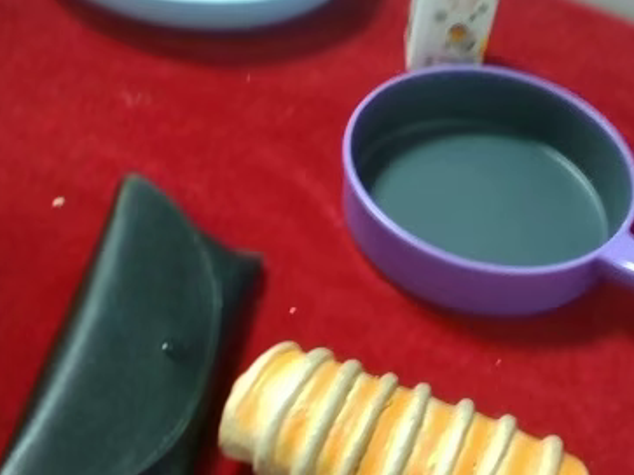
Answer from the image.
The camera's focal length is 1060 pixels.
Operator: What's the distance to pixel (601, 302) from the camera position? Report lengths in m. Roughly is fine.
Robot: Roughly 0.52m.
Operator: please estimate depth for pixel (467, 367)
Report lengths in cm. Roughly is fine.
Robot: Roughly 48cm.
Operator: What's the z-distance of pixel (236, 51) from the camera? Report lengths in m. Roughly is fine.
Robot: Roughly 0.62m.
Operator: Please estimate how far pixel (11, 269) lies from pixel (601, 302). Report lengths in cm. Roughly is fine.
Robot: Roughly 28cm.
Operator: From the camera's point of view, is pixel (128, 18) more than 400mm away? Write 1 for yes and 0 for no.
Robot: 1
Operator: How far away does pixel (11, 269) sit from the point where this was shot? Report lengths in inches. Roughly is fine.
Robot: Roughly 19in.
